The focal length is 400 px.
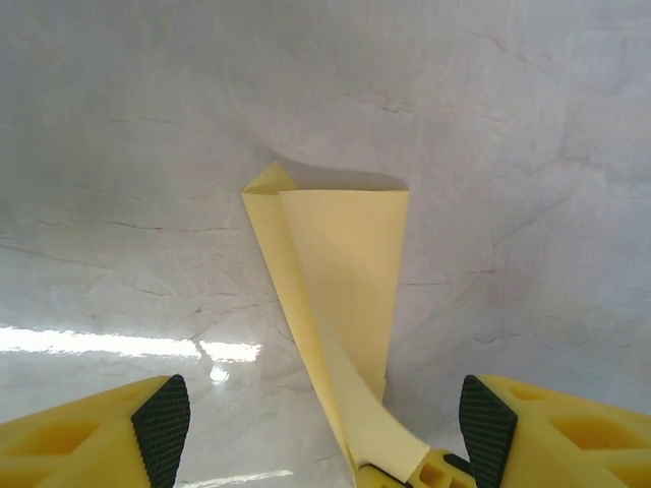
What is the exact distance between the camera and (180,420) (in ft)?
0.292

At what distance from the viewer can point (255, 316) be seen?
0.163 meters

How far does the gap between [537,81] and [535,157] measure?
1.61 inches

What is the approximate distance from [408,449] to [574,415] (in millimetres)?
124

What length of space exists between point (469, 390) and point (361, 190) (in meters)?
0.100

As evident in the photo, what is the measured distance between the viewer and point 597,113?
24.2 centimetres

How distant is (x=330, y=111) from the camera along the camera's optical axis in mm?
151

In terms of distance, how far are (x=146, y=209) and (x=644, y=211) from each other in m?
0.370

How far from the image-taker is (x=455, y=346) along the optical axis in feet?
0.794

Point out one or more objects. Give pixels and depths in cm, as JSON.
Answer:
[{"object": "paper", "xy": [341, 285], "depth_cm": 17.2}]

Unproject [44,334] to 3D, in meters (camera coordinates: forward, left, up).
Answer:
(0.125, 0.087, -0.028)

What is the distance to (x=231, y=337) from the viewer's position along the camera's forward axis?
0.527 ft

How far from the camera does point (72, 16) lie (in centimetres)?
10.5

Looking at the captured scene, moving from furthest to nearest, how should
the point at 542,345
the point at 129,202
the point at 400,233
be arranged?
the point at 542,345 → the point at 400,233 → the point at 129,202

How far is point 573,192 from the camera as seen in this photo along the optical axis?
0.256 m

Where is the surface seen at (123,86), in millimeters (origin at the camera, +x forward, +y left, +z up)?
(116, 57, 46)

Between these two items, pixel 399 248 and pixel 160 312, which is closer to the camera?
pixel 160 312

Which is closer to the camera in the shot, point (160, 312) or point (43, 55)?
point (43, 55)
